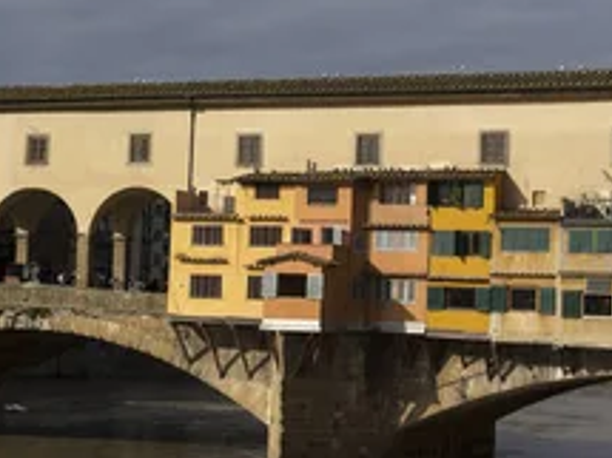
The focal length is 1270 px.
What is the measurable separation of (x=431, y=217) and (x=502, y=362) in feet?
13.7

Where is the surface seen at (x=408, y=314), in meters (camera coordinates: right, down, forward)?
(2.68, 2.24, 32.97)

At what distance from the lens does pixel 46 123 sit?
38.8 m

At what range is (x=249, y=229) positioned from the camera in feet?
112

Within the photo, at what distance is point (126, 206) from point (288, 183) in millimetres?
8780

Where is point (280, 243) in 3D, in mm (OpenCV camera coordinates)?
(-677, 389, 33674)

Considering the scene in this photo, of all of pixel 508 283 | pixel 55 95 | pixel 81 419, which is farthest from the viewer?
pixel 81 419

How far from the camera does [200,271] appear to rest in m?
35.0

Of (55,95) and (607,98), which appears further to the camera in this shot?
(55,95)

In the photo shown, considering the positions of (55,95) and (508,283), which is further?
(55,95)

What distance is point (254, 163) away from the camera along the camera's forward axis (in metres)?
35.8

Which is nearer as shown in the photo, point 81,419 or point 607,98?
point 607,98

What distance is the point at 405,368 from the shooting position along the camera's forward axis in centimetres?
3338

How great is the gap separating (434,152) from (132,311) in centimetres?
989

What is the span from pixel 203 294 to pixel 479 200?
8146 mm

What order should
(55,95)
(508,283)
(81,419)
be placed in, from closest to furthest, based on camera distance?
(508,283) < (55,95) < (81,419)

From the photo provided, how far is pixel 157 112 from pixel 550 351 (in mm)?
13654

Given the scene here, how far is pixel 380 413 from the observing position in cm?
3365

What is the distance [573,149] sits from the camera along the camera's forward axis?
32.1 metres

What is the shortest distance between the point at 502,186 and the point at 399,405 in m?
6.38

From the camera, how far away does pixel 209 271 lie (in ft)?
115

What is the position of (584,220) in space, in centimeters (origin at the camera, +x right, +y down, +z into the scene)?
(669, -19, 3041)

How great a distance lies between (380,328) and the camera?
33.0 metres
